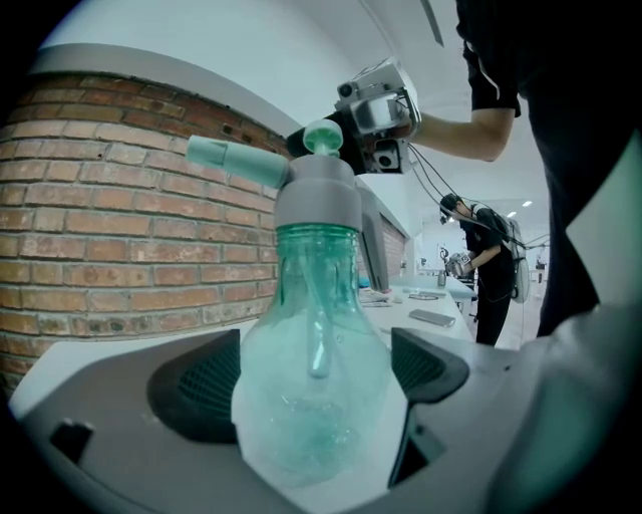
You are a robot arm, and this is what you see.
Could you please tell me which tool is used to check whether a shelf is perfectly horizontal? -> A spirit level
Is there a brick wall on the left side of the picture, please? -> Yes, there is.
What's the length of the vector from the surface at (382, 184) to the spray bottle at (317, 302) in inches? Reply in plain English. -> They're about 52.7 inches apart.
in the picture how much farther away the surface at (382, 184) is than the surface at (241, 277)
Use inches. Reply in plain English. -> The surface at (382, 184) sits 27.4 inches further back.
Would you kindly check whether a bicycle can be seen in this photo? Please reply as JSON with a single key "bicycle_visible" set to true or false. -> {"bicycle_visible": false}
The surface at (328, 312) and the surface at (358, 162): which of them is farther from the lens? Reply in plain English. -> The surface at (358, 162) is more distant.
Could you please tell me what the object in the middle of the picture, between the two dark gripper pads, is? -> It is a translucent green spray bottle with a grey collar.
